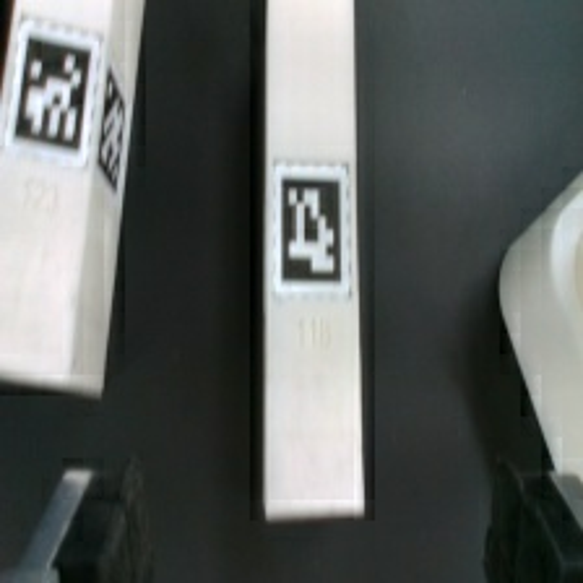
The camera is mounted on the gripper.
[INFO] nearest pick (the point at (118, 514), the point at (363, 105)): The point at (118, 514).
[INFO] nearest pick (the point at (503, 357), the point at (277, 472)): The point at (277, 472).
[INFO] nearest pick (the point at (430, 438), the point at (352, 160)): The point at (352, 160).
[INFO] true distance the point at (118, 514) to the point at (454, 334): 13 cm.
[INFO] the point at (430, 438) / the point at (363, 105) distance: 8 cm.
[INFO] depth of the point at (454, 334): 17 cm.
